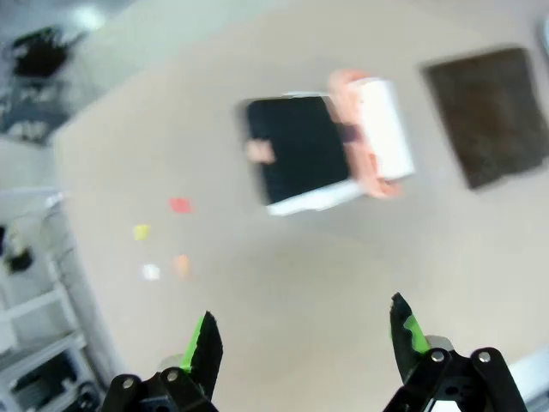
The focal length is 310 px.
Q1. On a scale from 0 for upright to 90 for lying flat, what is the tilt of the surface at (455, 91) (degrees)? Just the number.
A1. 87

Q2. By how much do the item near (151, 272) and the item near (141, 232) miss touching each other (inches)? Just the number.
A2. 1.4

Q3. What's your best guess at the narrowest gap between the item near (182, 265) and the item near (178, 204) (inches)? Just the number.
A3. 2.3

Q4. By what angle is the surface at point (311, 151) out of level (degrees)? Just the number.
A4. 45

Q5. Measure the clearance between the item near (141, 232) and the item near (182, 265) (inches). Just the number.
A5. 2.1

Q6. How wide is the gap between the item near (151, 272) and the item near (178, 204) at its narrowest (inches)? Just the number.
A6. 3.4

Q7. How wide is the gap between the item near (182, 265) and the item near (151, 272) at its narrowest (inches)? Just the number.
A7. 1.1

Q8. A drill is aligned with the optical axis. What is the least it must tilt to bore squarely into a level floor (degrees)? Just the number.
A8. 12

